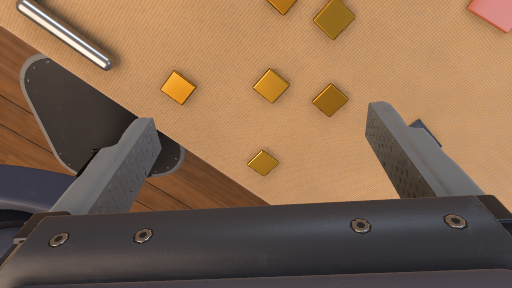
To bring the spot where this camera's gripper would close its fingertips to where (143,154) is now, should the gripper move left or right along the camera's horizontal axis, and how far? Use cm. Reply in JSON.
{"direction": "left", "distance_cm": 5.6}

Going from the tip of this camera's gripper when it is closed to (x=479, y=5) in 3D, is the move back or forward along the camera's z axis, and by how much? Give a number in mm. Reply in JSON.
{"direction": "forward", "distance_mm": 214}

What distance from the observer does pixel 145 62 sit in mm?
431

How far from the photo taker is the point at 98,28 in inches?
16.06

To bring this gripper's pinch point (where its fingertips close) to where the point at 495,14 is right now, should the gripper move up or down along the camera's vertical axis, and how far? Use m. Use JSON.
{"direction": "up", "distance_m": 0.152}

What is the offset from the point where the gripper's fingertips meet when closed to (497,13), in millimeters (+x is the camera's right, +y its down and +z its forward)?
(298, -153, 218)

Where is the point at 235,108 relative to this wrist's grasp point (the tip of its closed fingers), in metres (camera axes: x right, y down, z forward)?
(-0.033, -0.044, 0.301)

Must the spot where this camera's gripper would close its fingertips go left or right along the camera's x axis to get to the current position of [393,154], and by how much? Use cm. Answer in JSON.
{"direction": "right", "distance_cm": 5.5}

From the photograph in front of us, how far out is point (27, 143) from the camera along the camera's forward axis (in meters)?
1.372

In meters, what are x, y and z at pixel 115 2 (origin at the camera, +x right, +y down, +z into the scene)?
(-0.179, -0.180, 0.391)

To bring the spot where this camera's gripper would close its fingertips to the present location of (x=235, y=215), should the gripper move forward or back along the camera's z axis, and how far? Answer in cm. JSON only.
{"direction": "back", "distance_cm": 8.8}

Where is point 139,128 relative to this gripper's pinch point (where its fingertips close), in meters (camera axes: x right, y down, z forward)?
(-0.059, 0.002, -0.013)

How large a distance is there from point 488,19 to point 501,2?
0.021m

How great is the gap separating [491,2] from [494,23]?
2.8 centimetres

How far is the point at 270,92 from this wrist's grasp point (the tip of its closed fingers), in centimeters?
28.7

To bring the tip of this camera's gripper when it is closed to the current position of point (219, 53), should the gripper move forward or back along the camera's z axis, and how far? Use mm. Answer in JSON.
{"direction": "forward", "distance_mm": 258}

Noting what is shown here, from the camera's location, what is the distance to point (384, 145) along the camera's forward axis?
0.136m

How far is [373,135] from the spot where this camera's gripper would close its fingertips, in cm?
5.7

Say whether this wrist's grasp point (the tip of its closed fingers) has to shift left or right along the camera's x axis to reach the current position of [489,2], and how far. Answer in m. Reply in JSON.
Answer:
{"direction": "right", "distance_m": 0.283}

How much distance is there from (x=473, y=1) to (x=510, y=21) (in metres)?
0.059
